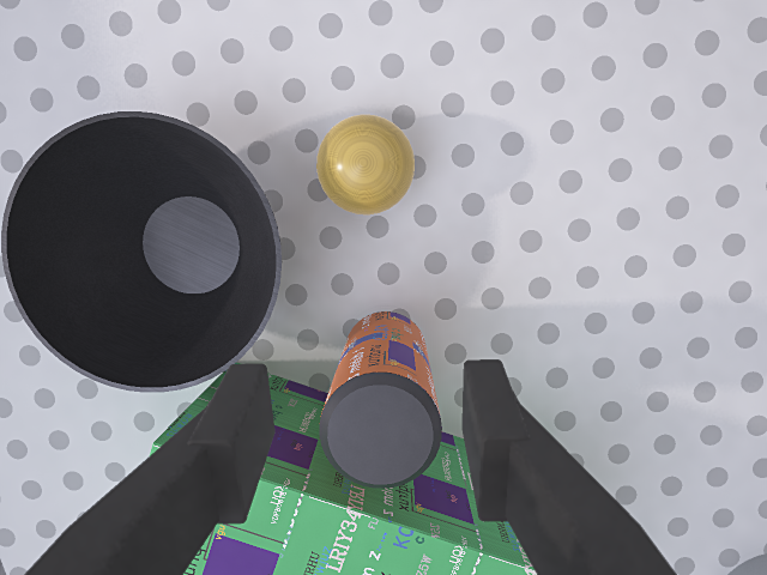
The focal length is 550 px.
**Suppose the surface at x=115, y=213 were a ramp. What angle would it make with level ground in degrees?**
53 degrees

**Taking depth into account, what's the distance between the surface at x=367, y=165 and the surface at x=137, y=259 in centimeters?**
16.8 centimeters

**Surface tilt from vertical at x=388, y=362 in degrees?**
0 degrees

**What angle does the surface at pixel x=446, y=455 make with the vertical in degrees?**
0 degrees

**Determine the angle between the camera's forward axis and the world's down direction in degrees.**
9 degrees

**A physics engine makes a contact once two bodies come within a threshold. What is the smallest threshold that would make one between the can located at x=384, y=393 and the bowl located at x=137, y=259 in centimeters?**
4.4 centimeters

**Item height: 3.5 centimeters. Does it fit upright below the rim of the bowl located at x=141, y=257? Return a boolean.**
true

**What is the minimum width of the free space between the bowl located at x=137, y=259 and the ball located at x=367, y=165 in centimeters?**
3.4 centimeters

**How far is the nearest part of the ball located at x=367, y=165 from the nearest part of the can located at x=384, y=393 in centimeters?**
6.3 centimeters

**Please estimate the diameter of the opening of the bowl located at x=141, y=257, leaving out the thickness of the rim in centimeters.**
14.1 centimeters

